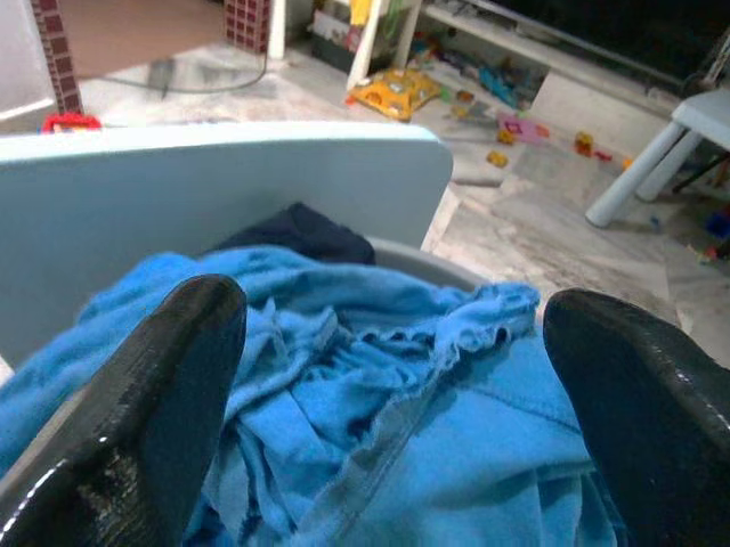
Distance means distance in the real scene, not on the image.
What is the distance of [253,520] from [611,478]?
0.132 metres

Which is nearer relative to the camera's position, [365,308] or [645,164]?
[365,308]

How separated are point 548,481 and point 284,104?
1653 mm

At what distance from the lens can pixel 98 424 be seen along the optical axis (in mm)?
57

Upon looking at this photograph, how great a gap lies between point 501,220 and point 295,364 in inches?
54.28

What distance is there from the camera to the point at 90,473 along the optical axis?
0.055m

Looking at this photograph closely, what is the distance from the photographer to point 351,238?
0.351 metres

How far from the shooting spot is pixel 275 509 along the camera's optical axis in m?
0.161

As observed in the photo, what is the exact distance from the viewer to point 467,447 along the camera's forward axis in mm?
173

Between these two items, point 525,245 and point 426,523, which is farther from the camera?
point 525,245

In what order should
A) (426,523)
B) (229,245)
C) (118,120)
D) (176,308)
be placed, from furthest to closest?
(118,120)
(229,245)
(426,523)
(176,308)

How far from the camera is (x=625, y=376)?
0.246 feet

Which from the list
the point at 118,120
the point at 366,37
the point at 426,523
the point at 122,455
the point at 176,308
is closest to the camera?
the point at 122,455

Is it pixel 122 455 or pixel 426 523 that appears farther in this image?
pixel 426 523

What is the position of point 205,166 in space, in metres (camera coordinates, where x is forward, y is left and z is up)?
(0.309, 0.109, 0.073)

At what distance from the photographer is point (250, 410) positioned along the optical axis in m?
0.170

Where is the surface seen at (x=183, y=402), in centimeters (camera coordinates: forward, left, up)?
(6.8, 2.7, -1.9)

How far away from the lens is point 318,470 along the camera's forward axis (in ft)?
0.538

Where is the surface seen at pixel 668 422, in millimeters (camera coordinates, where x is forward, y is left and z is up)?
(65, -42, -20)

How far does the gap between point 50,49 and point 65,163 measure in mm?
1155

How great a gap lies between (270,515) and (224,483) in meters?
0.020

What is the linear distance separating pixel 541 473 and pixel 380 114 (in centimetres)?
172.4

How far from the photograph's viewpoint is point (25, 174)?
25.9 centimetres
